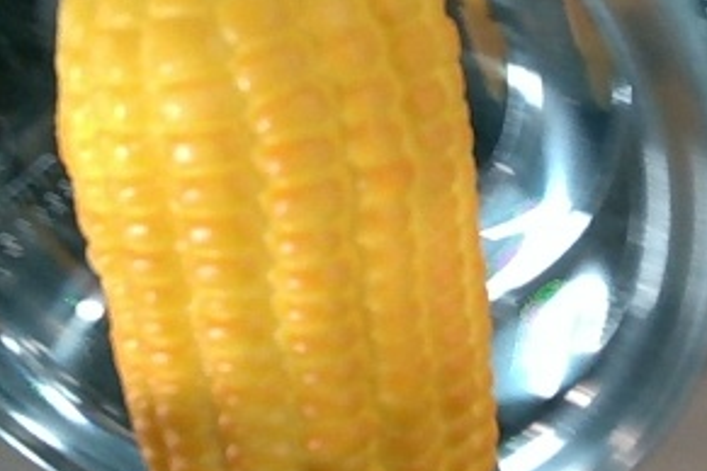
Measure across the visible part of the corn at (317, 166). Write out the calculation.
Actual size ~ 4.5 cm
Edge pixels: (77, 192), (471, 151)
Size in the image = sqrt((471 - 77)**2 + (192 - 151)**2) = 396 px
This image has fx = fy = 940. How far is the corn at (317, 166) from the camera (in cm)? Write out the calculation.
Distance = focal length * actual size / size in the image = 940 * 4.5 / 396 = 10.7 cm
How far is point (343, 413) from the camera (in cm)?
10.7
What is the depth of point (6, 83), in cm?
28.2
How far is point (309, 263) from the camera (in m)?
0.102
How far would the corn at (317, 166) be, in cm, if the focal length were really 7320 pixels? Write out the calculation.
Distance = focal length * actual size / size in the image = 7320 * 4.5 / 396 = 83.2 cm
